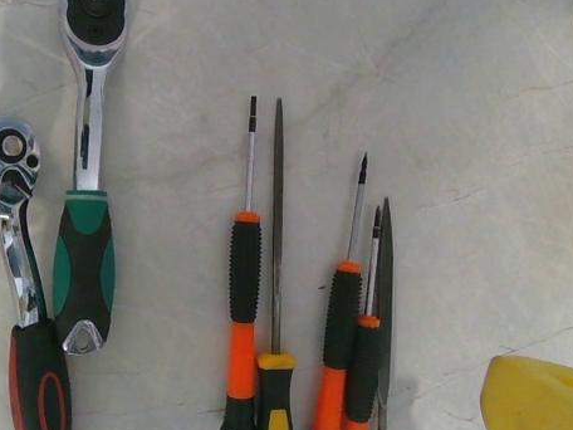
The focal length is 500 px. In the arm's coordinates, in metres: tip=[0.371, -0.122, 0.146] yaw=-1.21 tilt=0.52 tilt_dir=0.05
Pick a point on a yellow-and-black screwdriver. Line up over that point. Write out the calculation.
Yellow-and-black screwdriver: pixel (275, 429)
Where the gripper would land: (183, 290)
Error right in the image ≈ 0.038 m
Error up in the image ≈ -0.058 m
Image right, in the arm's axes = (cos(yaw), sin(yaw)) = (cos(-1.21), sin(-1.21)) = (0.353, -0.936)
Image up, in the arm's axes = (-sin(yaw), cos(yaw)) = (0.936, 0.353)
Move = error right × image right + error up × image up = 0.038 × (0.353, -0.936) + (-0.058) × (0.936, 0.353) = (-0.041, -0.056) m
New position = tip + move = (0.371, -0.122) + (-0.041, -0.056) = (0.330, -0.178) m
Length of the move = √((-0.041)² + (-0.056)²) = 0.069 m
Lined up before the move (within 0.02 m)? 0.069 ≥ 0.02, so no
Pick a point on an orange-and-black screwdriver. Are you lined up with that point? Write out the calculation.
Orange-and-black screwdriver: pixel (344, 293)
Where the gripper would land: (183, 290)
Error right in the image ≈ 0.070 m
Error up in the image ≈ -0.002 m
Image right, in the arm's axes = (cos(yaw), sin(yaw)) = (cos(-1.21), sin(-1.21)) = (0.353, -0.936)
Image up, in the arm's axes = (-sin(yaw), cos(yaw)) = (0.936, 0.353)
Move = error right × image right + error up × image up = 0.070 × (0.353, -0.936) + (-0.002) × (0.936, 0.353) = (0.023, -0.066) m
New position = tip + move = (0.371, -0.122) + (0.023, -0.066) = (0.394, -0.188) m
Length of the move = √(0.023² + (-0.066)²) = 0.070 m
Lined up (within 0.02 m)? 0.070 ≥ 0.02, so no
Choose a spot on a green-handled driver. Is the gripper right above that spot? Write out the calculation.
Green-handled driver: pixel (93, 0)
Where the gripper would land: (183, 290)
Error right in the image ≈ -0.036 m
Error up in the image ≈ 0.116 m
Image right, in the arm's axes = (cos(yaw), sin(yaw)) = (cos(-1.21), sin(-1.21)) = (0.353, -0.936)
Image up, in the arm's axes = (-sin(yaw), cos(yaw)) = (0.936, 0.353)
Move = error right × image right + error up × image up = -0.036 × (0.353, -0.936) + 0.116 × (0.936, 0.353) = (0.096, 0.075) m
New position = tip + move = (0.371, -0.122) + (0.096, 0.075) = (0.467, -0.047) m
Length of the move = √(0.096² + 0.075²) = 0.122 m
Lined up (within 0.02 m)? 0.122 ≥ 0.02, so no
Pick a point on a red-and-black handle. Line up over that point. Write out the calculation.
Red-and-black handle: pixel (38, 366)
Where the gripper would land: (183, 290)
Error right in the image ≈ -0.058 m
Error up in the image ≈ -0.025 m
Image right, in the arm's axes = (cos(yaw), sin(yaw)) = (cos(-1.21), sin(-1.21)) = (0.353, -0.936)
Image up, in the arm's axes = (-sin(yaw), cos(yaw)) = (0.936, 0.353)
Move = error right × image right + error up × image up = -0.058 × (0.353, -0.936) + (-0.025) × (0.936, 0.353) = (-0.044, 0.045) m
New position = tip + move = (0.371, -0.122) + (-0.044, 0.045) = (0.327, -0.077) m
Length of the move = √((-0.044)² + 0.045²) = 0.063 m
Lined up before the move (within 0.02 m)? 0.063 ≥ 0.02, so no
